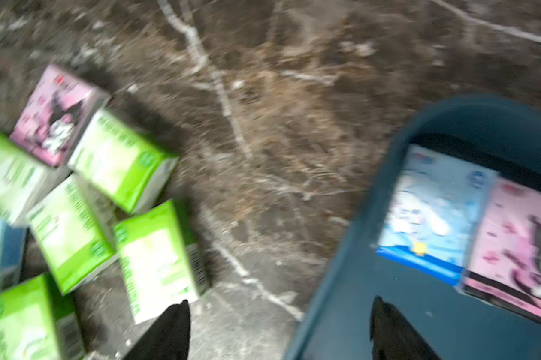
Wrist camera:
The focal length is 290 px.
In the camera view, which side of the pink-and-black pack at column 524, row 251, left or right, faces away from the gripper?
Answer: Right.
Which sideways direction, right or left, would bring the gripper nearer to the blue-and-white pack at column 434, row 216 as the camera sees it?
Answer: Right.
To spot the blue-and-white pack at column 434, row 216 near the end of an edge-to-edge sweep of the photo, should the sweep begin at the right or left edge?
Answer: Left.
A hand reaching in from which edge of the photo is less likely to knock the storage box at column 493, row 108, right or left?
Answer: Left.
